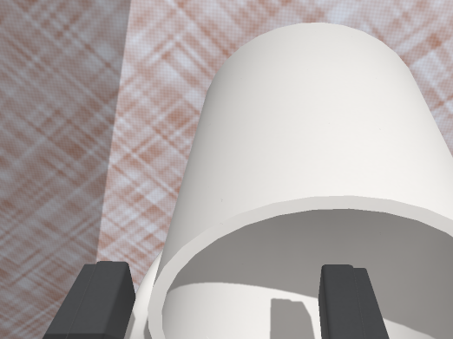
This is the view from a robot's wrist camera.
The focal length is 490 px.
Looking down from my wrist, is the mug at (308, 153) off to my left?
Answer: No
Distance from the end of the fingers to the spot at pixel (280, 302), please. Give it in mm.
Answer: My estimate: 48 millimeters.
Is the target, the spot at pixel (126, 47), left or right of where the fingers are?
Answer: Looks like left.
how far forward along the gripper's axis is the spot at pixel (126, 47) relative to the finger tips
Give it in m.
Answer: Still 0.074 meters.
